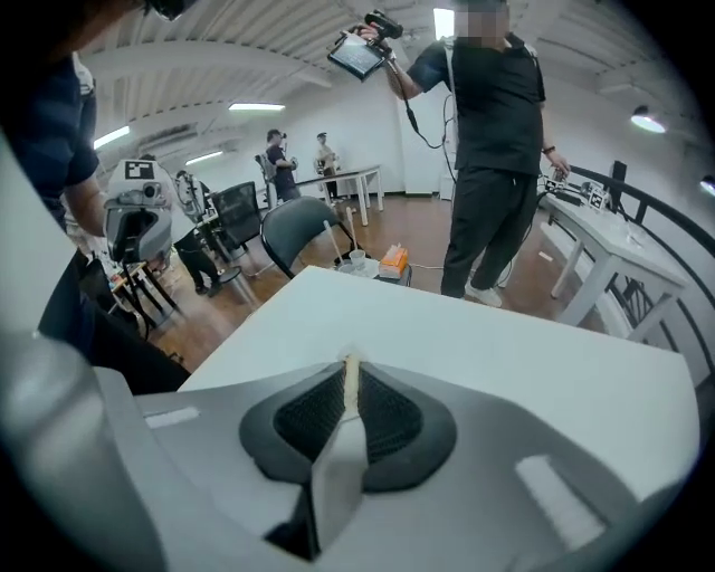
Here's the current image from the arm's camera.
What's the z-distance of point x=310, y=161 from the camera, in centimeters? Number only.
357.7
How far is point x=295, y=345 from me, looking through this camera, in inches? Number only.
5.9
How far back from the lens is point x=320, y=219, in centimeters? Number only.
73.7
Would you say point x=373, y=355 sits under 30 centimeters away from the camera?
Yes.
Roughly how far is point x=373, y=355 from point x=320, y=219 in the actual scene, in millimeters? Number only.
722
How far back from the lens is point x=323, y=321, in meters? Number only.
0.167
